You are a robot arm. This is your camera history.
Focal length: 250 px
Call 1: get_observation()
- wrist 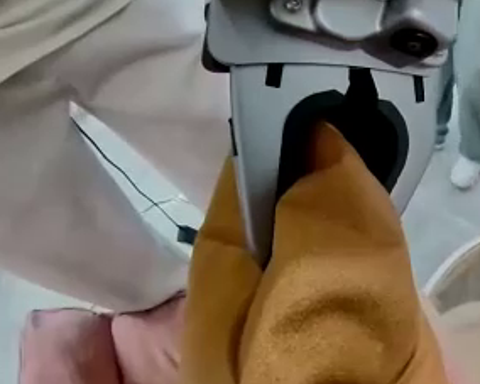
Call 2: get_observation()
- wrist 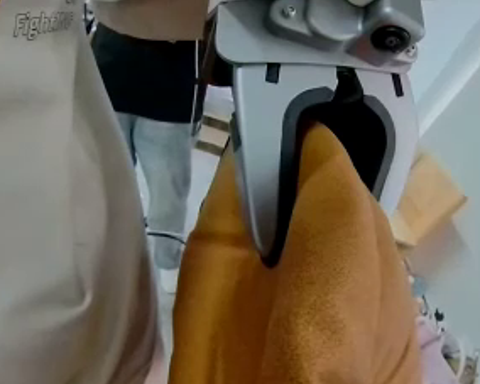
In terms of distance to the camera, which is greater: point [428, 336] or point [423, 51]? It would be point [423, 51].
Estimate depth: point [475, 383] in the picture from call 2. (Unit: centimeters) Depth: 48.6 cm.
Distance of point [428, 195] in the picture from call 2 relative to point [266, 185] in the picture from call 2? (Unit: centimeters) Just about 113.2 cm.
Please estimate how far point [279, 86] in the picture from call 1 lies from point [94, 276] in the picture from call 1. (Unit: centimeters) That's roughly 44.8 cm.
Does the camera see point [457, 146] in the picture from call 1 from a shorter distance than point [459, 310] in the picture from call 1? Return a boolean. false
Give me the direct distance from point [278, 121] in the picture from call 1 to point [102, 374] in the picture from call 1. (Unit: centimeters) 49.6 cm
